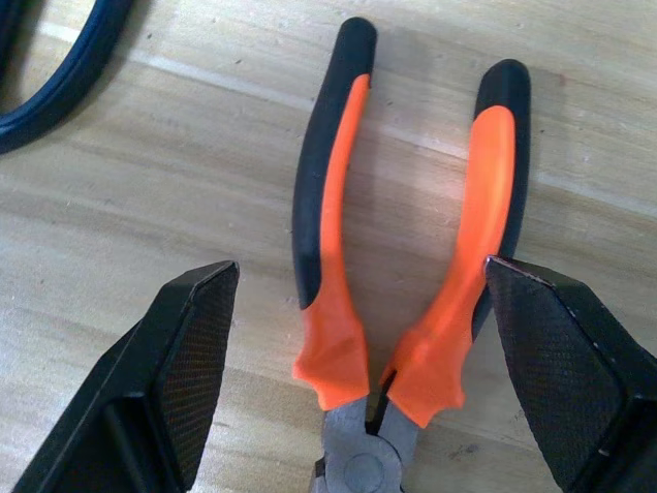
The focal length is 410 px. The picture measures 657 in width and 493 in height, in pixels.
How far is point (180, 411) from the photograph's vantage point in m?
0.064

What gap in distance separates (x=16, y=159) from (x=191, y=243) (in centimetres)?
5.8

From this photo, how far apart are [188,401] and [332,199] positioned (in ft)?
0.193

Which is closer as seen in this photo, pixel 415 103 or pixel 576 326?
pixel 576 326

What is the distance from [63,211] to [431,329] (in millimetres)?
112

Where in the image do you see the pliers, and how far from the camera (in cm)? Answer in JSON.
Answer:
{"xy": [447, 313], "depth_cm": 10.5}

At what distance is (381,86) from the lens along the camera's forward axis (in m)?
0.129

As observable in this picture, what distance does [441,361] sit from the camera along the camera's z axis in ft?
0.335

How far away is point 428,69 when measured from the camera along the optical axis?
131 millimetres

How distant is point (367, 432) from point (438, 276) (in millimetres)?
50

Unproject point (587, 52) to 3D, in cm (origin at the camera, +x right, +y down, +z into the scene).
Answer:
(8.6, -6.5, 13.5)

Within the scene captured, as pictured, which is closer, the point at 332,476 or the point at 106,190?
the point at 332,476

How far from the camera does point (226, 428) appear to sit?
11.8cm

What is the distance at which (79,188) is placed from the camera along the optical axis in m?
0.121

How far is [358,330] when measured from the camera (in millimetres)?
102

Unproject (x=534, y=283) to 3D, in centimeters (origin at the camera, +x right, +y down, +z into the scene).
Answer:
(4.0, 0.7, 7.9)

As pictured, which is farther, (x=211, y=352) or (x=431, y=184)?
(x=431, y=184)

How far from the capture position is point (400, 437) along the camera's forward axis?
0.099 metres
